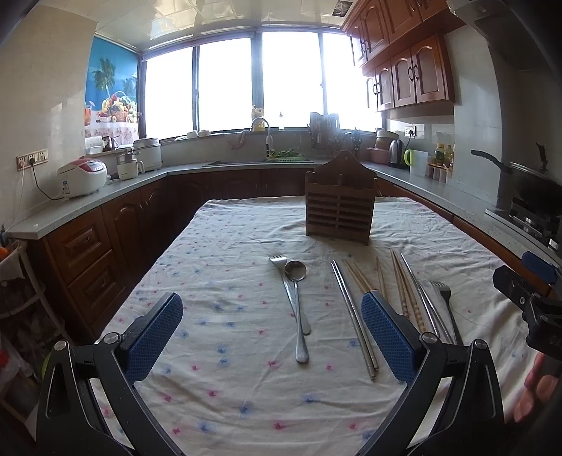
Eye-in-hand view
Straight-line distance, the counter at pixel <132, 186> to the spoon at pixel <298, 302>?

1194 mm

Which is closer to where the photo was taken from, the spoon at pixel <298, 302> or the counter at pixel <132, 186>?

the spoon

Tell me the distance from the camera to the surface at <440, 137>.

1057 mm

